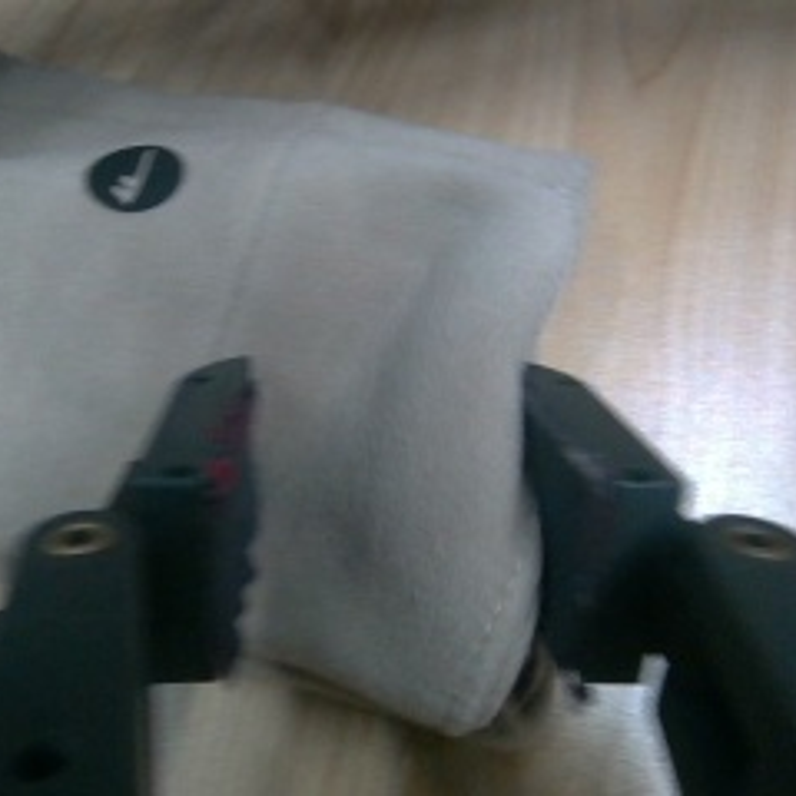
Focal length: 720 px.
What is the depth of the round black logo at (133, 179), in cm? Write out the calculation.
True size ≈ 1.7 cm
Edge pixels: (87, 179), (180, 179)
Size in the image = 180 - 87 = 93 px
Distance = focal length × true size / size in the image = 720 × 1.7 / 93 = 13.2 cm
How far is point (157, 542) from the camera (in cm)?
7.1
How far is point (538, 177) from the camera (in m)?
0.12
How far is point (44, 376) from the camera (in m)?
0.11
